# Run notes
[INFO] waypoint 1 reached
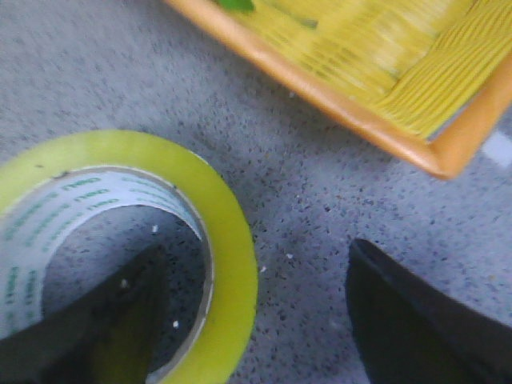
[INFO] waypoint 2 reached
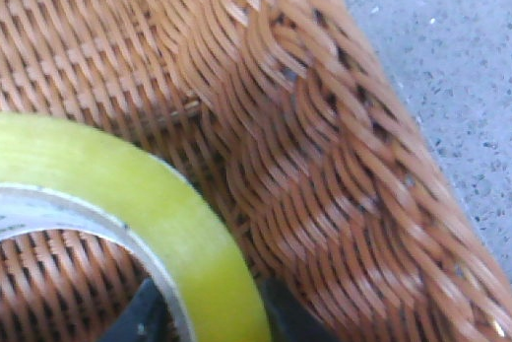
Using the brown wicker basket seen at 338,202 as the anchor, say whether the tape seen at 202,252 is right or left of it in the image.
left
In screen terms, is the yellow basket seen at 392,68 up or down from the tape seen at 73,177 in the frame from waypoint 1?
up
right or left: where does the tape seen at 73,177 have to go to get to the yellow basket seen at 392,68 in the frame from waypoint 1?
right
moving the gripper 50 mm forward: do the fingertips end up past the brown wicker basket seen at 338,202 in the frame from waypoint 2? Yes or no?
yes
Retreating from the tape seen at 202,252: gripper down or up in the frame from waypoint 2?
down
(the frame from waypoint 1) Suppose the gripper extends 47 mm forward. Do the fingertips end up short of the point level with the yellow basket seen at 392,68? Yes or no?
yes
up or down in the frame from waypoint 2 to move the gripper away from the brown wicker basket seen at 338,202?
down
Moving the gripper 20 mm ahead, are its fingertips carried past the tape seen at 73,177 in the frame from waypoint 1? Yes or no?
no
